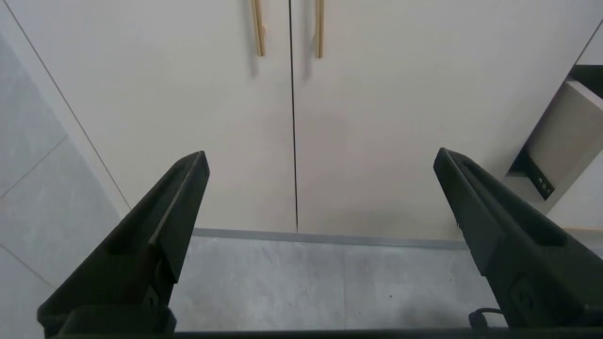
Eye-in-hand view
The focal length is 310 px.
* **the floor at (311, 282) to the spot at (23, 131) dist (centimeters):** 64
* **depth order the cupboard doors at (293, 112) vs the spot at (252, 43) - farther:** cupboard doors at (293, 112)
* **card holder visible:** No
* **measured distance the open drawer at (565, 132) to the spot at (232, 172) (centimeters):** 56
